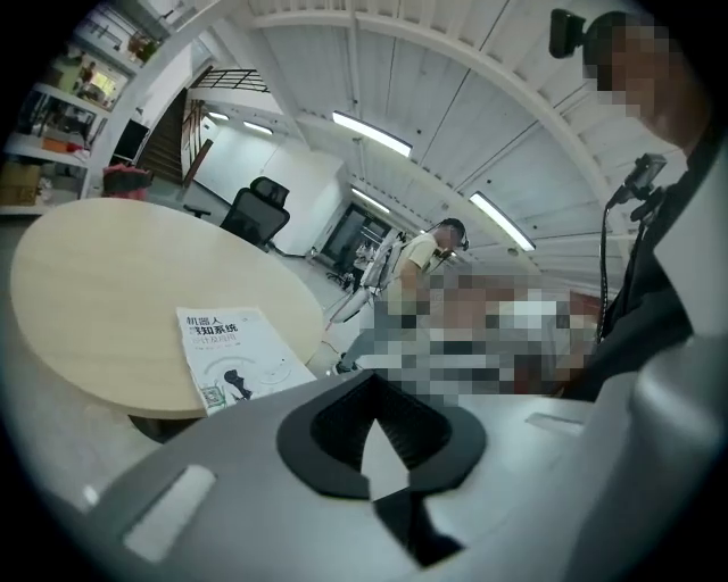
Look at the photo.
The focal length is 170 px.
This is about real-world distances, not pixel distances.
the point at <256, 165>–the point at <522, 246> distance: 5.94 m
the point at <327, 285> depth from viewpoint: 3.91 m
camera-to-point at <481, 237> distance: 3.27 m
distance from camera to the point at <522, 246>: 1.93 m
